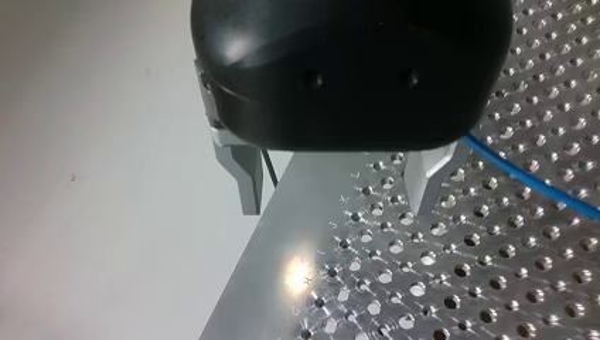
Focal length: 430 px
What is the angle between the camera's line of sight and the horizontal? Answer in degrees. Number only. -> 60
